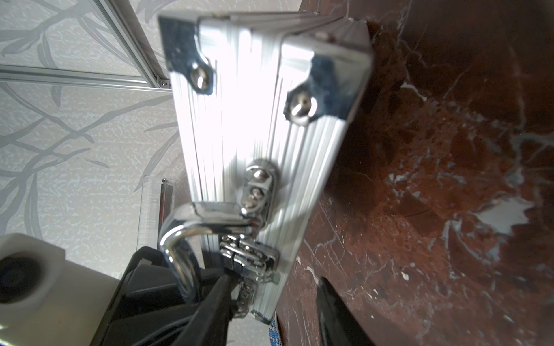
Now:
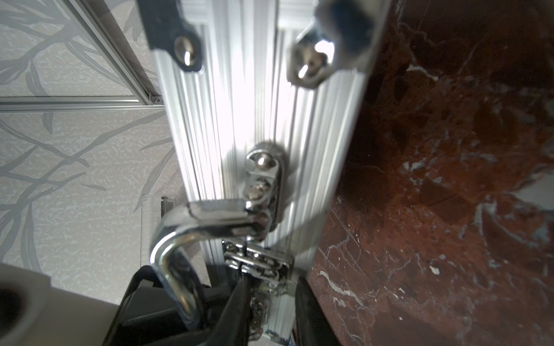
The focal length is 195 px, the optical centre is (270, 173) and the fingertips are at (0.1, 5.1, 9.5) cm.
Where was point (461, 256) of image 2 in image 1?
[428, 266]
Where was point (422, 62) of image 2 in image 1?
[414, 81]
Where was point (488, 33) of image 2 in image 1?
[472, 64]
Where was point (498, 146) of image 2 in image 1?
[468, 170]
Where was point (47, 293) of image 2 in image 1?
[63, 264]
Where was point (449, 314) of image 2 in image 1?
[412, 316]
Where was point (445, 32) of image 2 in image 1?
[437, 56]
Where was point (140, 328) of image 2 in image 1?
[141, 300]
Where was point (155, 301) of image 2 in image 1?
[154, 277]
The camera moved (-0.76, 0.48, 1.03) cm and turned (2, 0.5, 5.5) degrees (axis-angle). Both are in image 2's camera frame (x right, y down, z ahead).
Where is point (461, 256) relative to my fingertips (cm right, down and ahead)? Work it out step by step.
Match in image 1: (428, 266)
Lens distortion: small
With the camera's turn undone = (428, 266) rotated by (-2, -0.5, -5.5) degrees = (436, 258)
Shift in x = 436 - 461 = -25 px
Pixels from centre = 436 - 270 = 166 px
Depth = (focal length * move right - pixels from centre * move ahead) / shift = (195 * (-0.76) - 166 * 1.03) / (-25) = (-148.2 - 170.98) / (-25) = -319.18 / (-25) = 12.8 cm
Right of the camera ≈ 12.6 cm
Down from the camera ≈ 5.1 cm
Offset = (right, down, depth) - fingertips = (12.6, 5.1, 12.8) - (0.1, 5.1, 9.5) = (12.5, 0.0, 3.3) cm
If I closed now, would that point be between the fingertips? no
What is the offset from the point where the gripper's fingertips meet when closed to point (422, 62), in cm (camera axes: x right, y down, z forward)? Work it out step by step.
Match in image 1: (414, 81)
Lens distortion: small
With the camera's turn undone = (414, 81) rotated by (-2, -0.5, -5.5) degrees = (400, 77)
Shift in x = 400 - 422 = -22 px
Pixels from centre = 400 - 270 = 130 px
Depth = (focal length * move right - pixels from centre * move ahead) / shift = (195 * (-0.76) - 130 * 1.03) / (-22) = (-148.2 - 133.9) / (-22) = -282.1 / (-22) = 12.8 cm
Right of the camera ≈ 10.0 cm
Down from the camera ≈ -6.9 cm
Offset = (right, down, depth) - fingertips = (10.0, -6.9, 12.8) - (0.1, 5.1, 9.5) = (9.9, -12.0, 3.3) cm
If I closed now, would that point be between the fingertips? no
